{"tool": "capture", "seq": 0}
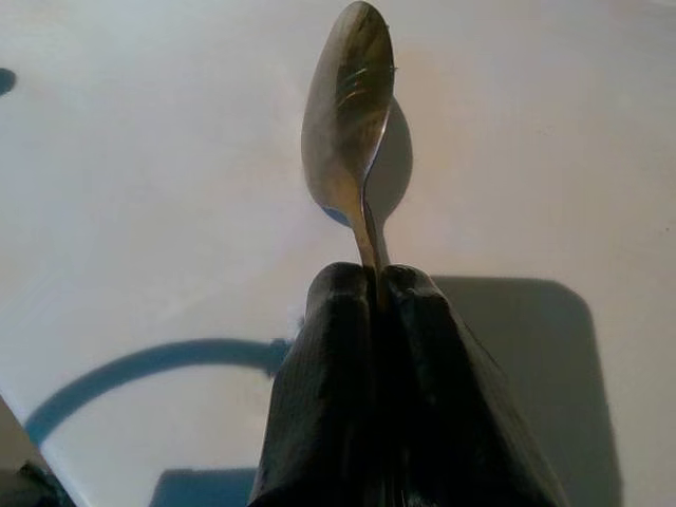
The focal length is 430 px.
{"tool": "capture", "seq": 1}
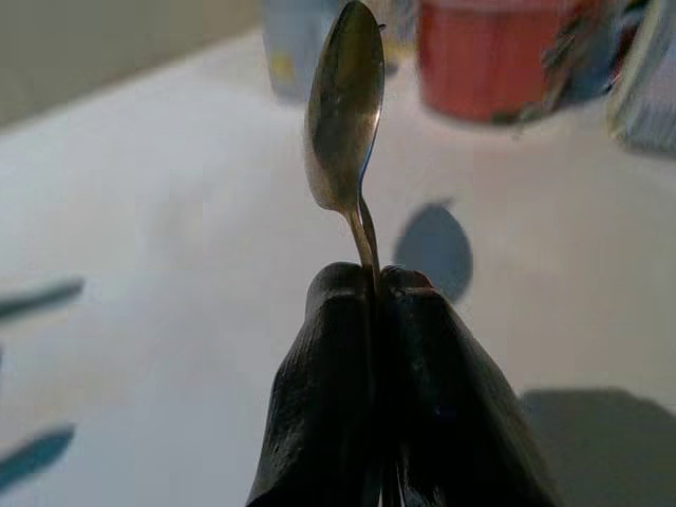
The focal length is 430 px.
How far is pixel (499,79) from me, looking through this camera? Around 0.269 metres.
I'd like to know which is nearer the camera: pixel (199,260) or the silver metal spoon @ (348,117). The silver metal spoon @ (348,117).
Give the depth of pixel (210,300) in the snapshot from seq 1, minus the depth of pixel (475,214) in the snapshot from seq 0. 0.075 metres.
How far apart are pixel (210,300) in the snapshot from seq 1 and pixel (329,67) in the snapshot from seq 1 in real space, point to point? Around 0.123 metres.
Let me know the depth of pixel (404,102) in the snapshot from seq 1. Around 0.349 metres.
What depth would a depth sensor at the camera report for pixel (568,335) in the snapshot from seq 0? Around 0.107 metres.
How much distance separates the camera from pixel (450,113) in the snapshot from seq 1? Around 0.301 metres.
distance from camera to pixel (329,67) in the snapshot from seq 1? Around 0.114 metres.
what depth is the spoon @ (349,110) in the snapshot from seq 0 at Around 0.120 metres.
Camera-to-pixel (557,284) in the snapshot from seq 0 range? Around 0.114 metres.
